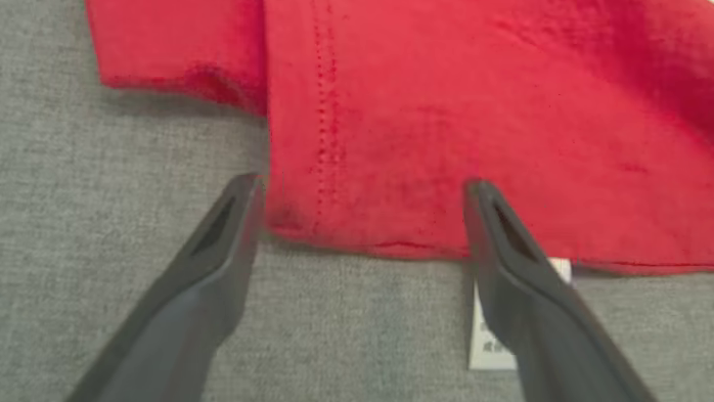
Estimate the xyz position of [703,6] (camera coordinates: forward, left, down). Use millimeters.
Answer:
(172, -123, -69)

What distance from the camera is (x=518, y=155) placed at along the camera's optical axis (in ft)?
0.50

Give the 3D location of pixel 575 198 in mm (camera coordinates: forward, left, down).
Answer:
(158, -69, -1)

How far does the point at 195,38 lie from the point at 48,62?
4.1 centimetres

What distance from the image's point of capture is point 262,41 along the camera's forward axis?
12.9 centimetres

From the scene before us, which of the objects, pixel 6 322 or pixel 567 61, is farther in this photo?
pixel 567 61

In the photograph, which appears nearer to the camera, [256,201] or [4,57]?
[256,201]

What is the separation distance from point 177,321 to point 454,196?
0.09m

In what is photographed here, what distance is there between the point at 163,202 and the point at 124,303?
26mm

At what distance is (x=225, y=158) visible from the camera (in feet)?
0.44

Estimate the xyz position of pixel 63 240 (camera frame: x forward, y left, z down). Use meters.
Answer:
(0.113, 0.067, 0.009)

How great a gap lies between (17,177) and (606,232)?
0.546 ft

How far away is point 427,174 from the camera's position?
0.14m

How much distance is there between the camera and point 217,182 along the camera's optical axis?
5.12 inches

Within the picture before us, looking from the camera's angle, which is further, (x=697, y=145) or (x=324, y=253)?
(x=697, y=145)

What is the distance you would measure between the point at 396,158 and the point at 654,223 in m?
0.10

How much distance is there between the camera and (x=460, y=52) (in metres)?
0.16

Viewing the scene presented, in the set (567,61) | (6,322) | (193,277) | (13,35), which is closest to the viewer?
(193,277)

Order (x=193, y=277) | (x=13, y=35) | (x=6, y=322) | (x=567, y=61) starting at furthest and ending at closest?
(x=567, y=61) > (x=13, y=35) > (x=6, y=322) > (x=193, y=277)

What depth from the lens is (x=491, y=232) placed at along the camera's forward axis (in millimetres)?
91

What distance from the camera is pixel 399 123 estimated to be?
13.5cm

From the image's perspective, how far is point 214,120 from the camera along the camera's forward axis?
0.445 feet

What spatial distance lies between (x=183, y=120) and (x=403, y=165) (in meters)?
0.06
